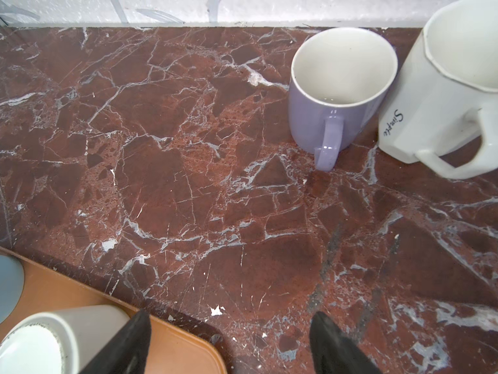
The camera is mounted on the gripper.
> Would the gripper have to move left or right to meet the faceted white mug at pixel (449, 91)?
right
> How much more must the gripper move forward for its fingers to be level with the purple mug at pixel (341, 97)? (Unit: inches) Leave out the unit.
8.7
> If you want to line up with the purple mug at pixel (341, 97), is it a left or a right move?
right
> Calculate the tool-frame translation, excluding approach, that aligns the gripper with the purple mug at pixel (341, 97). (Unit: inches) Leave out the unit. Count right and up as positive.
[5.6, 2.7]
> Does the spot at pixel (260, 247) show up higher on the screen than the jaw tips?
yes
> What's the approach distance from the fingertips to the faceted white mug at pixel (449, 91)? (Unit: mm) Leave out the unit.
100
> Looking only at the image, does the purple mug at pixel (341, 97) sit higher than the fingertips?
yes
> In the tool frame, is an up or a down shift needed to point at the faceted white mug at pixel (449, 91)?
up
